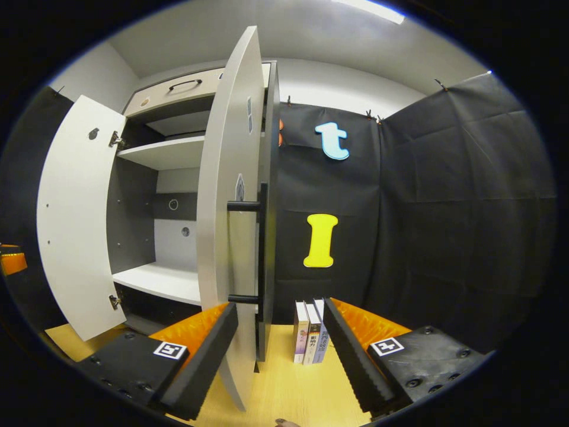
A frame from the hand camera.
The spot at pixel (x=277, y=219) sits ninety-five centimetres from the camera.
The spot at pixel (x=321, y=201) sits ninety-seven centimetres from the camera.
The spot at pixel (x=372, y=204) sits ninety-eight centimetres from the camera.
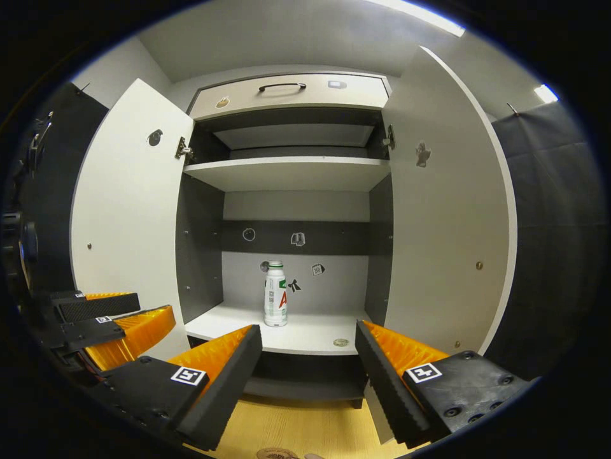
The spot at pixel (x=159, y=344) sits twenty-eight centimetres from the camera.
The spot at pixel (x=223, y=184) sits fifty-six centimetres from the camera.
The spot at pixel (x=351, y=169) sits forty-three centimetres from the camera.
